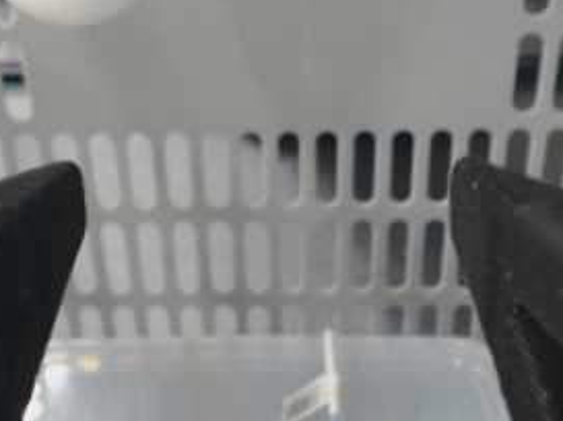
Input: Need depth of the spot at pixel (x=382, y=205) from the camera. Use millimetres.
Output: 422
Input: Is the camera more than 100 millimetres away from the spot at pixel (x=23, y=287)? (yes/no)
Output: Yes.
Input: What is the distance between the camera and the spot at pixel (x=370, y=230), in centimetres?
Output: 42
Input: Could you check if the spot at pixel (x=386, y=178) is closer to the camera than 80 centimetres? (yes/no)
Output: Yes.
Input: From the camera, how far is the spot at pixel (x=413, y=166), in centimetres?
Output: 42
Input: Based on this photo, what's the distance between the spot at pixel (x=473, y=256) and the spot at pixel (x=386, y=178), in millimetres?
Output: 269
